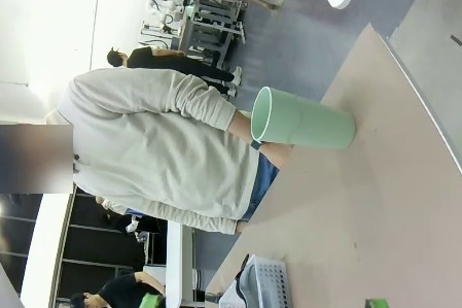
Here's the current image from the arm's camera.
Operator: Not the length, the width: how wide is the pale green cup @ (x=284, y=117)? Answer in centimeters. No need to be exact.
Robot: 7 cm
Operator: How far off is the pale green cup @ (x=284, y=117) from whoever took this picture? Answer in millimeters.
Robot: 546 mm
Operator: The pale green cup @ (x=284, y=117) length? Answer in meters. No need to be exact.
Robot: 0.17 m
